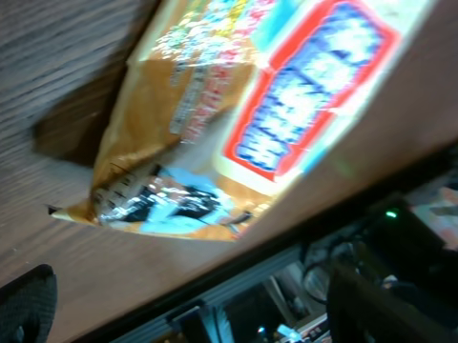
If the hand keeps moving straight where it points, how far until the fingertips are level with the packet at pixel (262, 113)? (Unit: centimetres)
6.5 cm

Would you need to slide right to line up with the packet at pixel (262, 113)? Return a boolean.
True

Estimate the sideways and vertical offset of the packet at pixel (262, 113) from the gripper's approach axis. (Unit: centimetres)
3.5 cm to the right and 3.5 cm up

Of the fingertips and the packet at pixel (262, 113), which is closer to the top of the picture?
The packet at pixel (262, 113)

